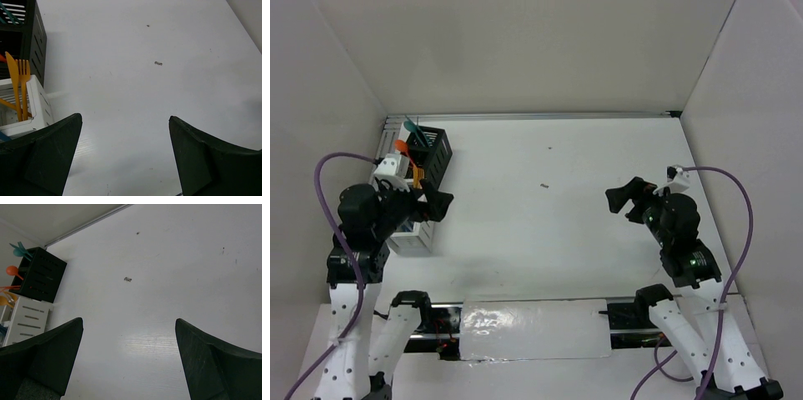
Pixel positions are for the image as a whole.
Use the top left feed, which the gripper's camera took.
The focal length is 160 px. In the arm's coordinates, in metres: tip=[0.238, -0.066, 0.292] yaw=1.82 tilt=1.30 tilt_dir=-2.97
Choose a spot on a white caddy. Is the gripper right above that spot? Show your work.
White caddy: at (41, 104)
Where the gripper would land: (98, 148)
Error right in the image: about -0.117 m
Error up in the image: about 0.059 m
Image right, in the arm's axes = (cos(yaw), sin(yaw)) = (cos(1.82), sin(1.82)) = (-0.247, 0.969)
Image up, in the arm's axes = (-sin(yaw), cos(yaw)) = (-0.969, -0.247)
Move = error right * image right + error up * image up = -0.117 * (-0.247, 0.969) + 0.059 * (-0.969, -0.247) = (-0.028, -0.128) m
Goal = tip + move = (0.238, -0.066) + (-0.028, -0.128) = (0.210, -0.194) m
Length of the move = sqrt((-0.028)^2 + (-0.128)^2) = 0.131 m
Lined up (within 0.02 m)? 0.131 >= 0.02, so no
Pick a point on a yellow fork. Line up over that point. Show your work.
Yellow fork: at (24, 81)
Where the gripper would land: (98, 148)
Error right in the image: about -0.149 m
Error up in the image: about 0.094 m
Image right, in the arm's axes = (cos(yaw), sin(yaw)) = (cos(1.82), sin(1.82)) = (-0.247, 0.969)
Image up, in the arm's axes = (-sin(yaw), cos(yaw)) = (-0.969, -0.247)
Move = error right * image right + error up * image up = -0.149 * (-0.247, 0.969) + 0.094 * (-0.969, -0.247) = (-0.054, -0.168) m
Goal = tip + move = (0.238, -0.066) + (-0.054, -0.168) = (0.184, -0.234) m
Length of the move = sqrt((-0.054)^2 + (-0.168)^2) = 0.176 m
Lined up already (within 0.02 m)? 0.176 >= 0.02, so no
